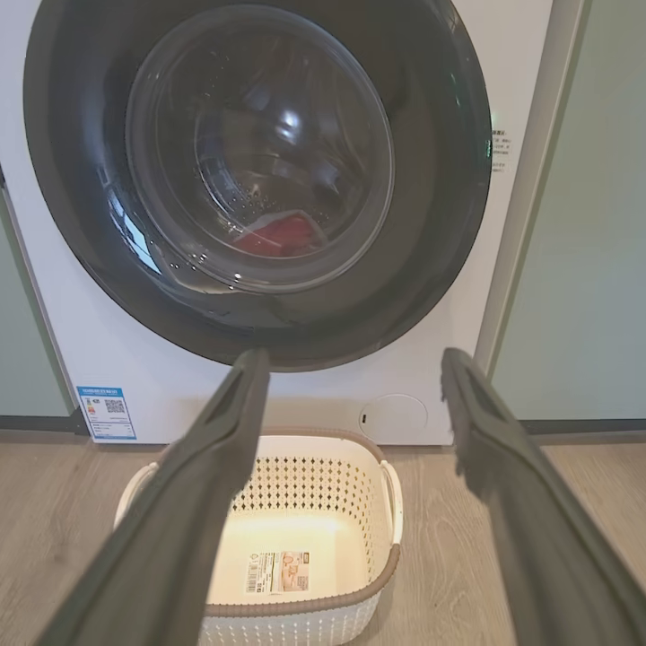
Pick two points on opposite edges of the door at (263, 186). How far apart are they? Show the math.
Physical span ≈ 50.4 cm
Edges: (39, 186), (489, 186)
Apparent span = 489 − 39 = 450 px
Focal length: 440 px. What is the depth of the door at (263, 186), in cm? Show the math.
Depth = focal length × physical span / apparent span = 440 × 50.4 / 450 = 49.3 cm
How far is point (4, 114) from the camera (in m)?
0.469
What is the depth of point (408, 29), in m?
0.435
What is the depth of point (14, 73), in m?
0.448
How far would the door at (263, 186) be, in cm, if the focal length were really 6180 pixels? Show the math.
Depth = focal length × physical span / apparent span = 6180 × 50.4 / 450 = 692.2 cm
